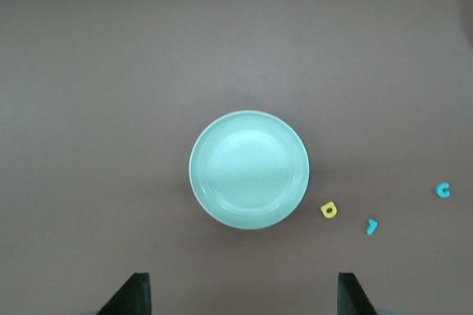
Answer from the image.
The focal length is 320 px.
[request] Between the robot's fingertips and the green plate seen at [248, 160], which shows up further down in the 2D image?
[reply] The robot's fingertips
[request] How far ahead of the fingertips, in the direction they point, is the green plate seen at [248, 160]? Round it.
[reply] Approximately 38 cm
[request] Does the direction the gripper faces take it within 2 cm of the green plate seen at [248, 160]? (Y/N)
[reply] N
